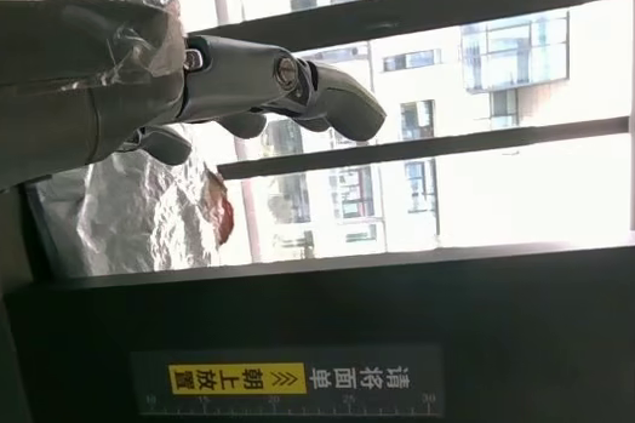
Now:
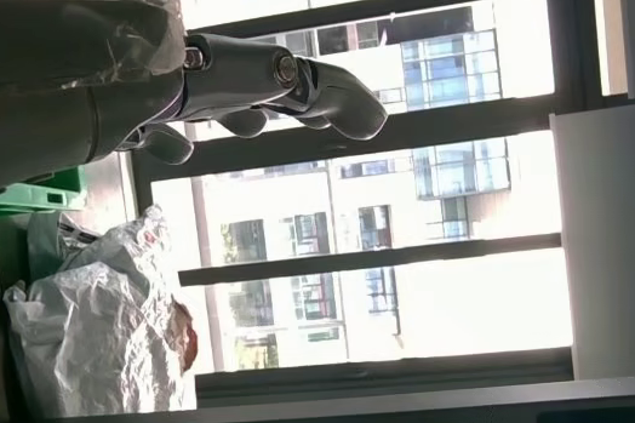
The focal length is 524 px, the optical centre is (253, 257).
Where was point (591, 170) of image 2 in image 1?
out of view
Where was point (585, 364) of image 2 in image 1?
out of view
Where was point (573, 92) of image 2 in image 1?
out of view
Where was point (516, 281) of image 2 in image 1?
[573, 173]
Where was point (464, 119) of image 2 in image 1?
out of view
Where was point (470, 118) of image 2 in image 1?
out of view
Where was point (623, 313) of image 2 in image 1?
out of view
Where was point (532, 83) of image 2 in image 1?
out of view
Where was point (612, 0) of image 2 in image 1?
out of view
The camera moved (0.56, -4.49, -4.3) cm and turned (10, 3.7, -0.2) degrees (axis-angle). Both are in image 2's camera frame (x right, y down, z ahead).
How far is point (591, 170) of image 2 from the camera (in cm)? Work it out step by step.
Match in image 1: out of view, so can't triangulate
Depth by eye ≈ 137.2 cm
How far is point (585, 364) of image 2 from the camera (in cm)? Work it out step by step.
Match in image 1: out of view, so can't triangulate
Depth by eye ≈ 137.3 cm
